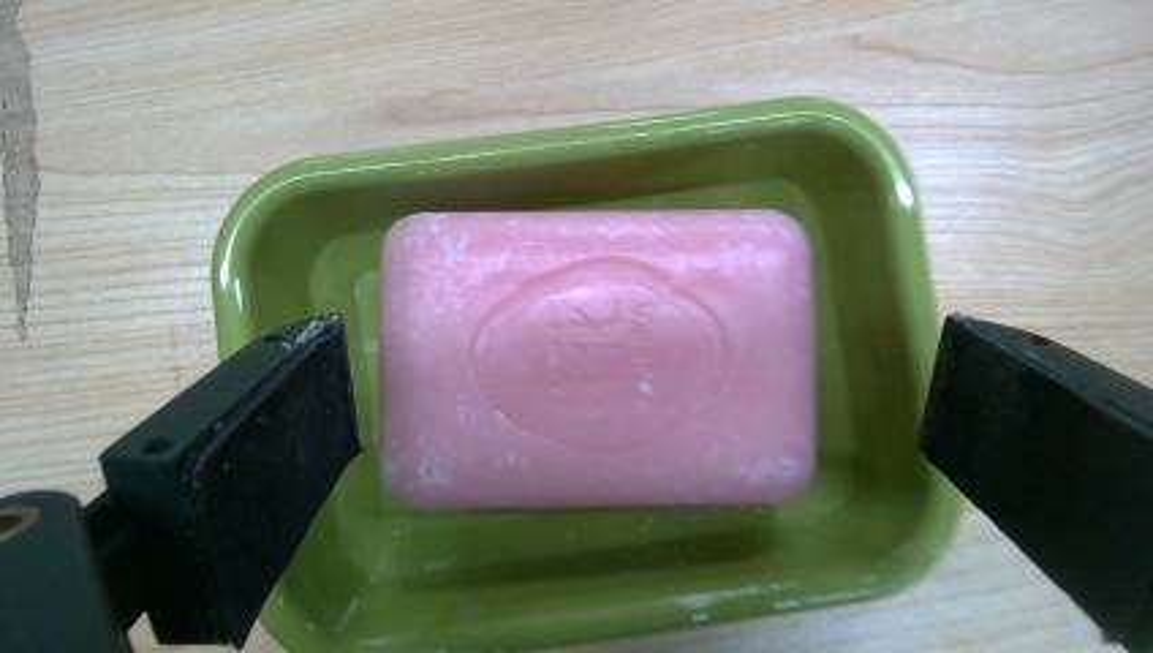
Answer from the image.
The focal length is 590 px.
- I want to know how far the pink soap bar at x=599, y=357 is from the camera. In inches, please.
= 4.0
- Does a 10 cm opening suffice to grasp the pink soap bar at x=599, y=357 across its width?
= Yes.
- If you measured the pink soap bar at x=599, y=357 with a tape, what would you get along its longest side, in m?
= 0.075
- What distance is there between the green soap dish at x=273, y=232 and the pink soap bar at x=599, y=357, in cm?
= 6.6
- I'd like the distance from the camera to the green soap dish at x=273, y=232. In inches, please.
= 4.4
